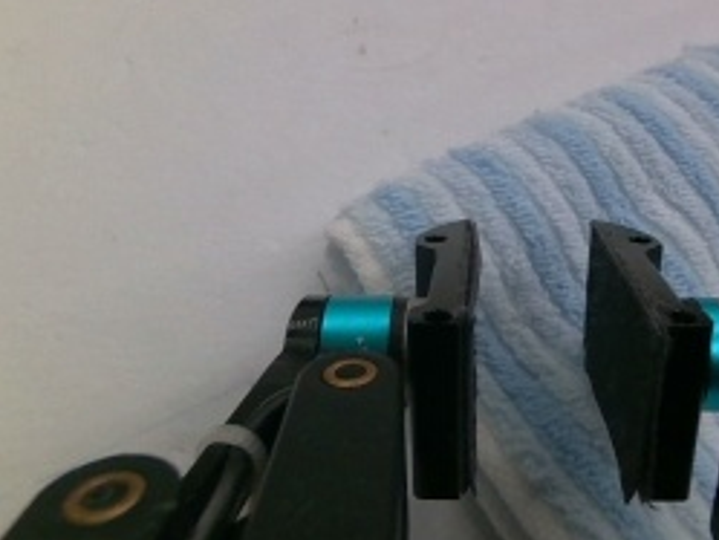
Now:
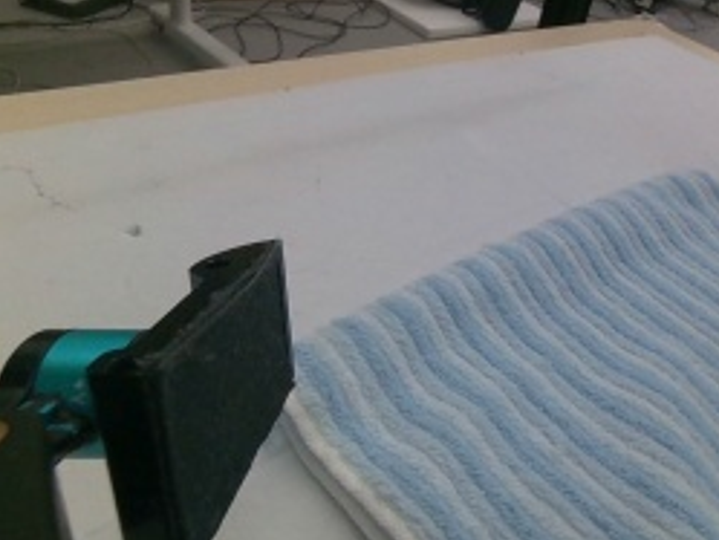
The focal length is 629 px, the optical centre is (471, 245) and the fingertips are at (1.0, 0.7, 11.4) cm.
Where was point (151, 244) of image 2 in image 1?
[171, 7]
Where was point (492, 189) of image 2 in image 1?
out of view
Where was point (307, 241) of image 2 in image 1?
[402, 23]
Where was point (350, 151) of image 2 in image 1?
out of view
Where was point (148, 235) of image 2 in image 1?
out of view
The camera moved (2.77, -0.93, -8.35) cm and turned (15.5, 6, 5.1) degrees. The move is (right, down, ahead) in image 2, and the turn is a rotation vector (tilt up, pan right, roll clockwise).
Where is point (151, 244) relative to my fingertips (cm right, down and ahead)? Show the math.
Same point in image 1: (171, 7)
Lens distortion: small
Corrected for the turn = (171, 7) rotated by (-15.5, -6, -5.1) degrees = (93, 209)
Shift in x = 93 - 151 = -58 px
Pixels from centre = 93 - 471 = -378 px
Depth = (focal length × move right - pixels from centre × move ahead) / shift = (629 × 2.77 - (-378) × (-8.35)) / (-58) = (1742.33 - 3156.3) / (-58) = -1413.97 / (-58) = 24.4 cm
Right of the camera = (x - centre x) × depth / focal length = (151 - 471) × 24.4 / 629 = -12.4 cm
Down from the camera = (y - centre y) × depth / focal length = (244 - 245) × 24.4 / 629 = 0.0 cm
Offset = (right, down, depth) - fingertips = (-12.4, 0.0, 24.4) - (1.0, 0.7, 11.4) = (-13.4, -0.7, 13.0) cm
Between the fingers? no
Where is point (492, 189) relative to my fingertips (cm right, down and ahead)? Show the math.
Same point in image 1: out of view, so can't triangulate
Depth ≈ 32.7 cm
Right of the camera = (x - centre x) × depth / focal length = (492 - 471) × 32.7 / 629 = 1.1 cm
Down from the camera = (y - centre y) × depth / focal length = (189 - 245) × 32.7 / 629 = -2.9 cm
Offset = (right, down, depth) - fingertips = (1.1, -2.9, 32.7) - (1.0, 0.7, 11.4) = (0.1, -3.6, 21.3) cm
Between the fingers? no
